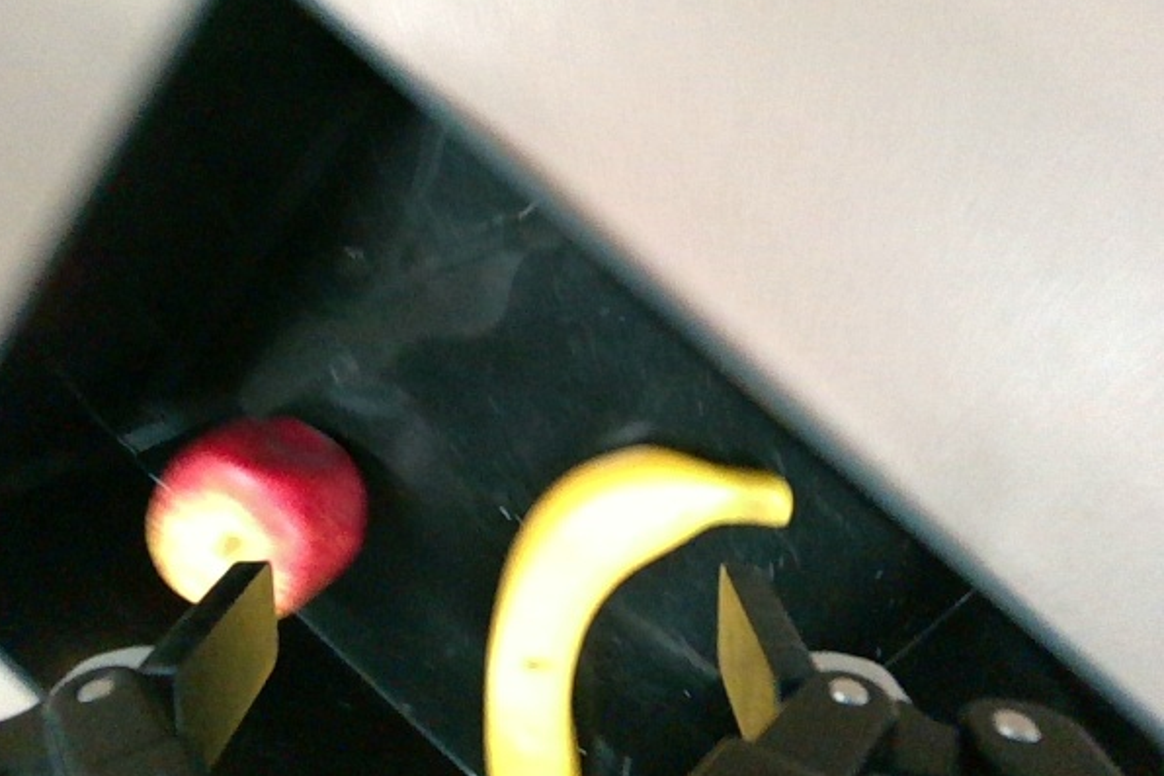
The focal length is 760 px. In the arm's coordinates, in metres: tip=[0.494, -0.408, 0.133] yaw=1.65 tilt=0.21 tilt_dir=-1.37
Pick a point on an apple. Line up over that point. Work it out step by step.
Apple: at (258, 489)
Spot straight below the gripper: (593, 437)
Offset right in the picture ≈ -0.111 m
Offset up in the picture ≈ -0.008 m
Picture right, in the arm's axes = (cos(yaw), sin(yaw)) = (cos(1.65), sin(1.65)) = (-0.079, 0.997)
Picture up, in the arm's axes = (-sin(yaw), cos(yaw)) = (-0.997, -0.079)
Move = offset right * picture right + offset up * picture up = -0.111 * (-0.079, 0.997) + (-0.008) * (-0.997, -0.079) = (0.017, -0.110) m
Target = tip + move = (0.494, -0.408) + (0.017, -0.110) = (0.511, -0.518) m
Distance to move = sqrt(0.017^2 + (-0.110)^2) = 0.111 m
Lined up already (within 0.02 m)? 0.111 >= 0.02, so no
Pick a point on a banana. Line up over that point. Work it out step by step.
Banana: at (631, 503)
Spot straight below the gripper: (593, 437)
Offset right in the picture ≈ 0.019 m
Offset up in the picture ≈ -0.014 m
Picture right, in the arm's axes = (cos(yaw), sin(yaw)) = (cos(1.65), sin(1.65)) = (-0.079, 0.997)
Picture up, in the arm's axes = (-sin(yaw), cos(yaw)) = (-0.997, -0.079)
Move = offset right * picture right + offset up * picture up = 0.019 * (-0.079, 0.997) + (-0.014) * (-0.997, -0.079) = (0.012, 0.020) m
Target = tip + move = (0.494, -0.408) + (0.012, 0.020) = (0.506, -0.388) m
Distance to move = sqrt(0.012^2 + 0.020^2) = 0.023 m
Lined up already (within 0.02 m)? 0.023 >= 0.02, so no
